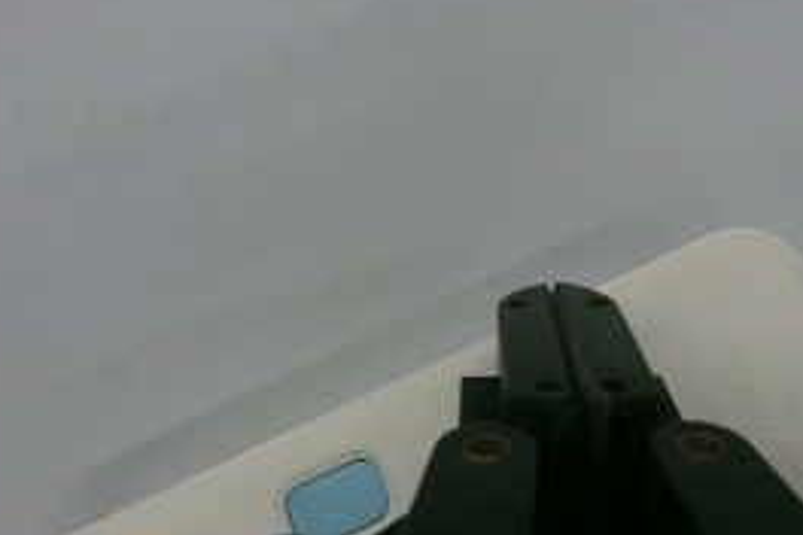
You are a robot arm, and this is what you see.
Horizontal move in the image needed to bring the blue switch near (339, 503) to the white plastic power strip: right.
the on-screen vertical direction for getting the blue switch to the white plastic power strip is up
